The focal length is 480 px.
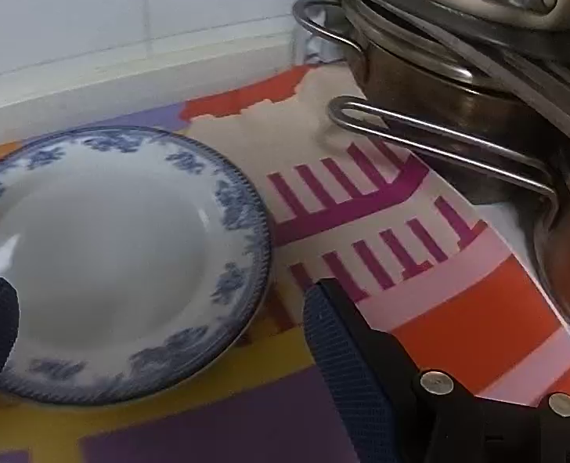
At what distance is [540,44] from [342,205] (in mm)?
171

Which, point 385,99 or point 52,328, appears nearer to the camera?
point 52,328

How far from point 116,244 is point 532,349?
0.27 metres

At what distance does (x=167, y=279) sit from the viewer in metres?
0.27

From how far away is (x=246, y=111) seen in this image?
0.39 meters

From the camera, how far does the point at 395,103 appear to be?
318 millimetres

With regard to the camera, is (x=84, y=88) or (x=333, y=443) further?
(x=84, y=88)

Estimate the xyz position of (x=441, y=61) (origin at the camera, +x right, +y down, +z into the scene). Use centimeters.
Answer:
(10.1, -9.8, 27.5)

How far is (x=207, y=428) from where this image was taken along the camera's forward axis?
0.731ft

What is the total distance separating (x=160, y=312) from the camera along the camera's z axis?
258 millimetres

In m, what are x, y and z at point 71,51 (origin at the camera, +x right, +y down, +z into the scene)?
(-0.160, -0.136, 0.323)

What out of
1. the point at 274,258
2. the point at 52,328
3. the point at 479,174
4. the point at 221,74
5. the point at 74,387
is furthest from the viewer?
the point at 221,74

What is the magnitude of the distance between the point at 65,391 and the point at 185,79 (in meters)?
0.26

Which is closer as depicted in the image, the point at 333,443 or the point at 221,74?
the point at 333,443

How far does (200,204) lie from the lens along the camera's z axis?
30.9 centimetres

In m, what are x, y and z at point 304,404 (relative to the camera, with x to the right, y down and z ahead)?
(0.013, 0.088, 0.238)

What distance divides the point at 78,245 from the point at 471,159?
24.7cm

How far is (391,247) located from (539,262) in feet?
0.36

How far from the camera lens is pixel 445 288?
0.965 feet

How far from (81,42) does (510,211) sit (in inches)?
13.84

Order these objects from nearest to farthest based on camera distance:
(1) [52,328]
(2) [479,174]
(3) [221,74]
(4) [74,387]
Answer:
(4) [74,387], (1) [52,328], (2) [479,174], (3) [221,74]

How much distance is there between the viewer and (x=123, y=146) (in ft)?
1.10

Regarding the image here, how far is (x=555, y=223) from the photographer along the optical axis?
282mm
